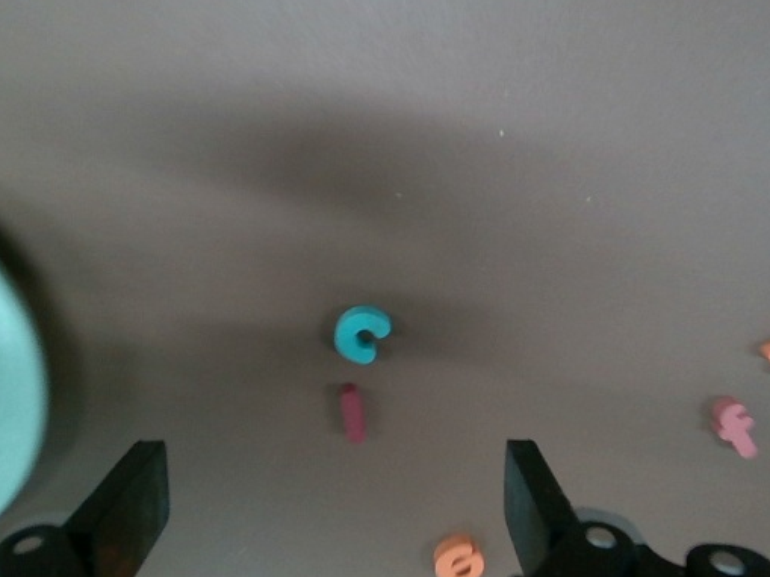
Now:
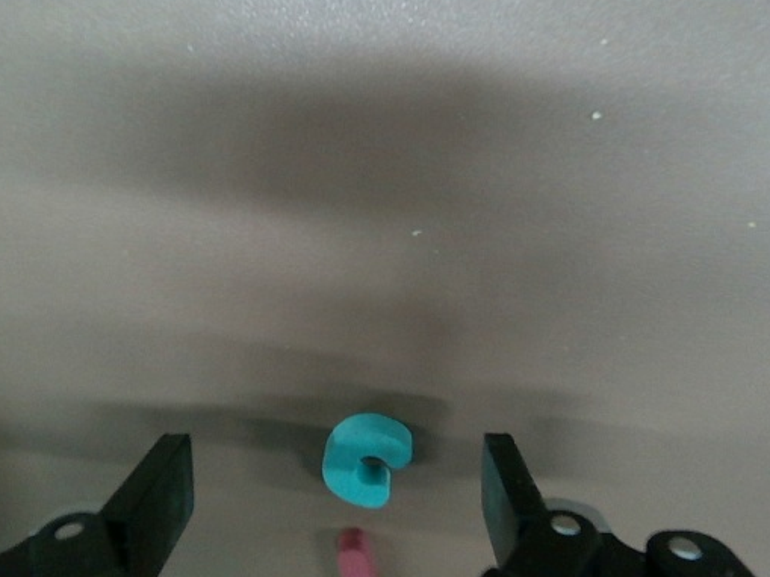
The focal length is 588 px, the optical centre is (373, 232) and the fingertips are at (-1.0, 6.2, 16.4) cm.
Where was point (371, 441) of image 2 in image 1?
[364, 320]
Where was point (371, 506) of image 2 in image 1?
[364, 362]
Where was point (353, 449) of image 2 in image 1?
[353, 325]
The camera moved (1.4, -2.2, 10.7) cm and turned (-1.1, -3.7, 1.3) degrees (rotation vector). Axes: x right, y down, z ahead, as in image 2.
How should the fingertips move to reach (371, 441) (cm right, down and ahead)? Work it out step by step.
Same point in image 1: (364, 320)
Lens distortion: small
With the camera's turn undone = (364, 320) rotated by (1.1, 3.7, -1.3) degrees = (404, 308)
Shift in y = 308 - 441 = -133 px
Pixels from centre = 308 - 232 = 76 px
Depth = (focal length * move down - pixels from centre * move ahead) / shift = (588 * (-2.2) - 76 * 10.7) / (-133) = (-1293.6 - 813.2) / (-133) = -2106.8 / (-133) = 15.8 cm
Right of the camera = (x - centre x) * depth / focal length = (371 - 373) * 15.8 / 588 = -0.1 cm
Down from the camera = (y - centre y) * depth / focal length = (441 - 232) * 15.8 / 588 = 5.6 cm
From the fingertips = (right, down, depth) - fingertips = (-0.1, 5.6, 15.8) - (-1.0, 6.2, 16.4) = (0.9, -0.6, -0.6) cm
Would closing now pinch that exact spot? yes
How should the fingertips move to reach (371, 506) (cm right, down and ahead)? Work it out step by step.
Same point in image 1: (364, 362)
Lens distortion: small
With the camera's turn undone = (364, 362) rotated by (1.1, 3.7, -1.3) degrees = (405, 350)
Shift in y = 350 - 506 = -156 px
Pixels from centre = 350 - 232 = 118 px
Depth = (focal length * move down - pixels from centre * move ahead) / shift = (588 * (-2.2) - 118 * 10.7) / (-156) = (-1293.6 - 1262.6) / (-156) = -2556.2 / (-156) = 16.4 cm
Right of the camera = (x - centre x) * depth / focal length = (371 - 373) * 16.4 / 588 = -0.1 cm
Down from the camera = (y - centre y) * depth / focal length = (506 - 232) * 16.4 / 588 = 7.6 cm
From the fingertips = (right, down, depth) - fingertips = (-0.1, 7.6, 16.4) - (-1.0, 6.2, 16.4) = (0.9, 1.4, 0.0) cm
Would closing now pinch that exact spot? maybe
